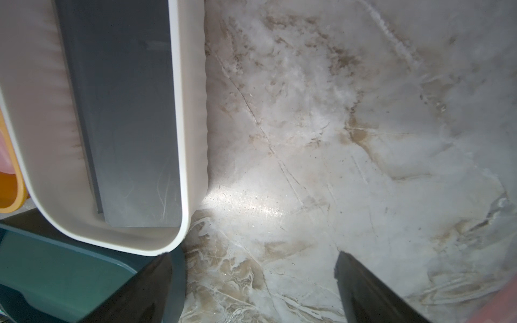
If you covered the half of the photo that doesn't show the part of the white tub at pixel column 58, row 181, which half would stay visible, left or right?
Left.
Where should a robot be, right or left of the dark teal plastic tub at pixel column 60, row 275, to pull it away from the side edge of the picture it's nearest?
Right.
